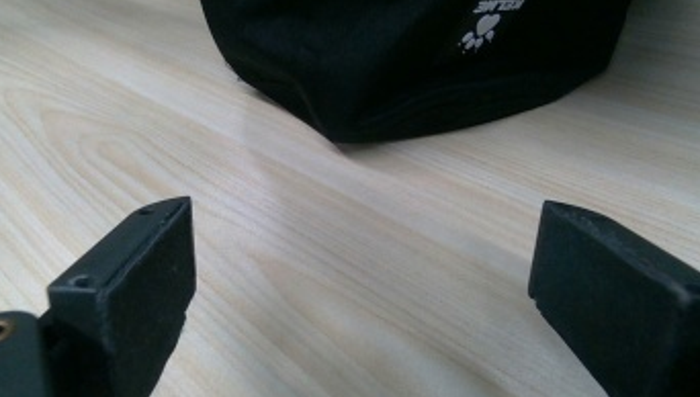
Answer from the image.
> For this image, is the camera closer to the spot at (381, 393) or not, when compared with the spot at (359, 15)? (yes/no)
yes
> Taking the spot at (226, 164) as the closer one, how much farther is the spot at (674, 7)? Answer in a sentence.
Depth-wise, the spot at (674, 7) exceeds the spot at (226, 164) by 4.9 cm.
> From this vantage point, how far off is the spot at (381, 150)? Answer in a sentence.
Looking through the camera, the spot at (381, 150) is about 17.8 cm away.
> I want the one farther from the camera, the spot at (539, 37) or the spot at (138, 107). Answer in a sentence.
Checking the spot at (539, 37) against the spot at (138, 107), the farther from the camera turns out to be the spot at (138, 107).
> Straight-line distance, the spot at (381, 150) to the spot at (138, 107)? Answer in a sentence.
In the real scene, the spot at (381, 150) and the spot at (138, 107) are separated by 12.5 cm, point to point.
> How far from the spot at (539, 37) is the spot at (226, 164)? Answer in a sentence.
Taking depth into account, the spot at (226, 164) and the spot at (539, 37) are 13.4 cm apart.
